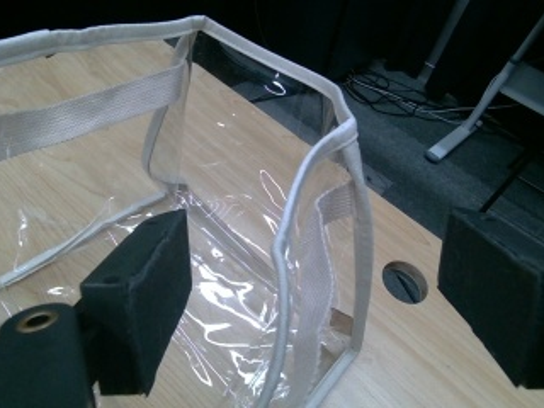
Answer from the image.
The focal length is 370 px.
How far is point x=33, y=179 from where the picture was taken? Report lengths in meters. 0.373 m or so.
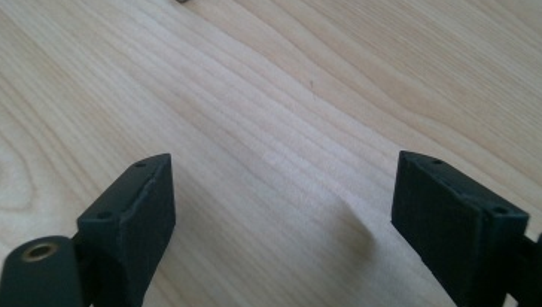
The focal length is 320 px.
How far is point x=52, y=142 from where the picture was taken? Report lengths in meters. 0.108 m or so.
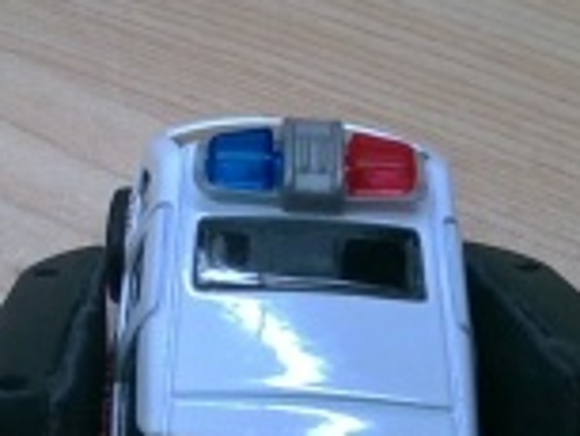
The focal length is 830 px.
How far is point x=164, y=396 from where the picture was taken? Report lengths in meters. 0.072 m or so.
